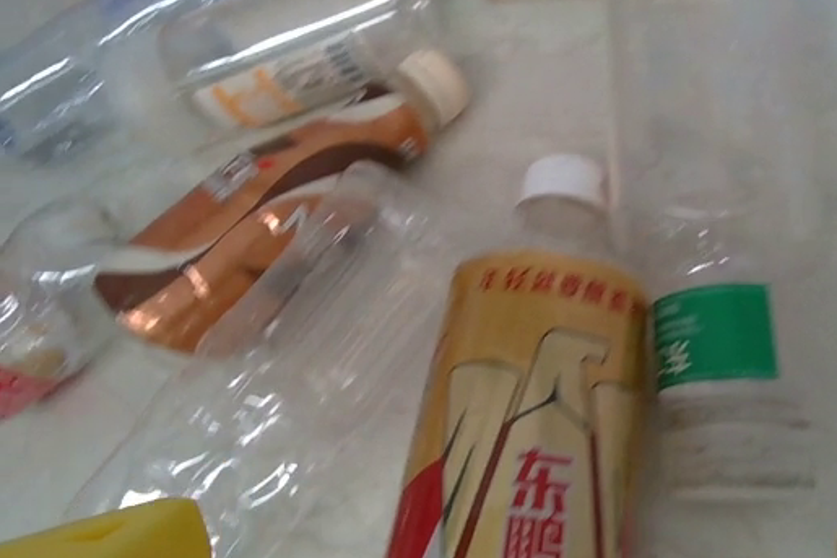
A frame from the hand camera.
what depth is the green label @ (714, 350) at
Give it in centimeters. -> 17.3 centimeters
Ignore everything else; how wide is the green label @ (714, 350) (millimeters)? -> 31 millimeters
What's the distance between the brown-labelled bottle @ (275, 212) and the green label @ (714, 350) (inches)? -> 6.4 inches
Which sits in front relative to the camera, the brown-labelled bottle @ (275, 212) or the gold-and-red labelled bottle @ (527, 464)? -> the gold-and-red labelled bottle
